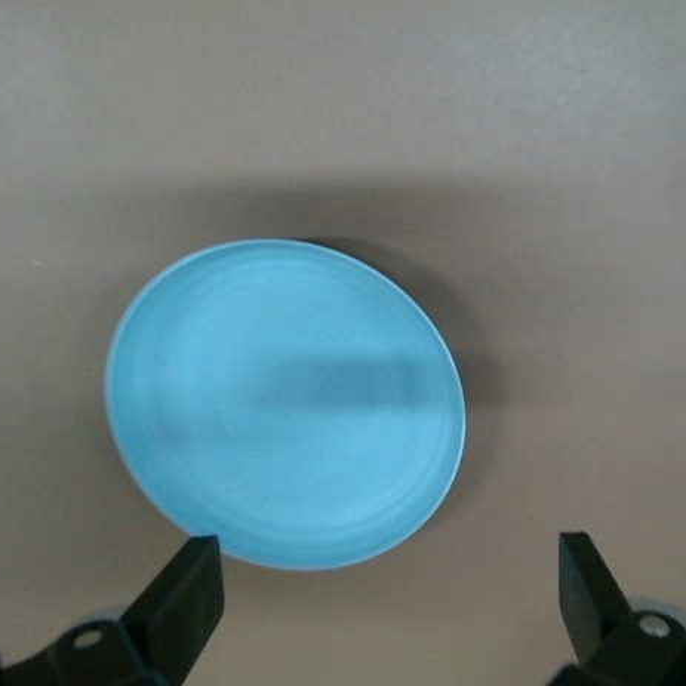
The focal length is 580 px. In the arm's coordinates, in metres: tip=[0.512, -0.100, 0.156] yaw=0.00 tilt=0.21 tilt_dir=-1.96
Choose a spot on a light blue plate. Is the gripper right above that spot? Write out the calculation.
Light blue plate: at (286, 411)
Where the gripper would land: (431, 351)
Offset right in the picture ≈ -0.085 m
Offset up in the picture ≈ -0.038 m
Picture right, in the arm's axes = (cos(yaw), sin(yaw)) = (cos(0.00), sin(0.00)) = (1.000, 0.000)
Picture up, in the arm's axes = (-sin(yaw), cos(yaw)) = (0.000, 1.000)
Move = offset right * picture right + offset up * picture up = -0.085 * (1.000, 0.000) + (-0.038) * (0.000, 1.000) = (-0.085, -0.038) m
New position = tip + move = (0.512, -0.100) + (-0.085, -0.038) = (0.427, -0.138) m
Length of the move = sqrt((-0.085)^2 + (-0.038)^2) = 0.093 m
Lined up (within 0.02 m)? 0.093 >= 0.02, so no
